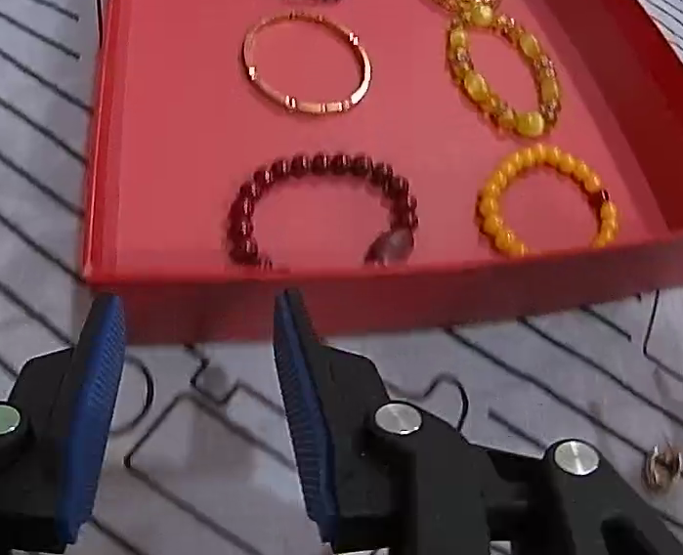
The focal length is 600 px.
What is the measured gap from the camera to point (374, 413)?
0.086m

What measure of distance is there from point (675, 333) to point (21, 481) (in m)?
0.236

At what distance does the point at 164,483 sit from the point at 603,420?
147 millimetres

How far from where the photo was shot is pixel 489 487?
8.0 centimetres

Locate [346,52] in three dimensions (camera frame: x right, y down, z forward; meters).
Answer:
(0.004, -0.096, 0.247)

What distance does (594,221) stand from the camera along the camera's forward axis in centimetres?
23.3

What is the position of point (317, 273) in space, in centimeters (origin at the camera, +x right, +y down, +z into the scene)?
(-0.6, -0.1, 14.0)

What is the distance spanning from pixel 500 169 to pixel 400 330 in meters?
0.079

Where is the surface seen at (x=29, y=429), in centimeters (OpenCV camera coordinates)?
(-4.1, 2.3, 7.4)

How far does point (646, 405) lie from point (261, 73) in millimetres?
201

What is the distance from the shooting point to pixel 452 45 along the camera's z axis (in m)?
0.258

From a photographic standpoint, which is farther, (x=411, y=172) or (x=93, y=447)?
(x=411, y=172)

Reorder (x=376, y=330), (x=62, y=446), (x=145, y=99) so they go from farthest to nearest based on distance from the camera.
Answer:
(x=145, y=99) → (x=376, y=330) → (x=62, y=446)

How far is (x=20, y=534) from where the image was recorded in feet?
0.216

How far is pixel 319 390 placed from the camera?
3.66 inches

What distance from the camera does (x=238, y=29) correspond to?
239 millimetres

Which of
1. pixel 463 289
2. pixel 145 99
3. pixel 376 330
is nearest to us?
pixel 463 289

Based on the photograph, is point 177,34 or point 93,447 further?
point 177,34

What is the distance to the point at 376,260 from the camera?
0.649 ft

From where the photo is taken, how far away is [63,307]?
0.558 ft

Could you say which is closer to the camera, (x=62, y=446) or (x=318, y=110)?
(x=62, y=446)

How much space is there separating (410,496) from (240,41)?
0.212 m

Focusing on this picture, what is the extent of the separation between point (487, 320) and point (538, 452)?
0.049 meters
